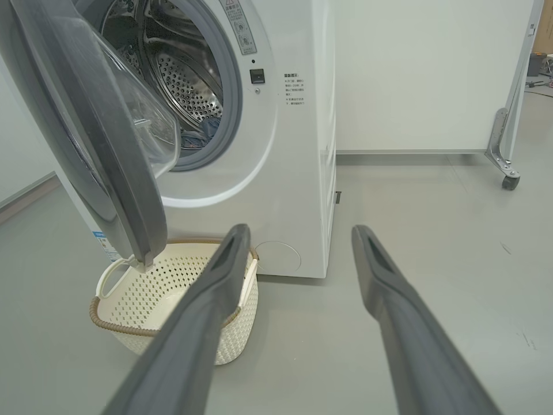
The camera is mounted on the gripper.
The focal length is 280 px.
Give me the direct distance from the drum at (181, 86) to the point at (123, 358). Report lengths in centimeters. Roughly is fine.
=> about 65 cm
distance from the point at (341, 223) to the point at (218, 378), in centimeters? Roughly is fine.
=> about 50 cm
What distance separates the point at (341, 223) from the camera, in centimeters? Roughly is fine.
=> about 81 cm
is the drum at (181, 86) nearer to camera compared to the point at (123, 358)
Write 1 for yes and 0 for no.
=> 0
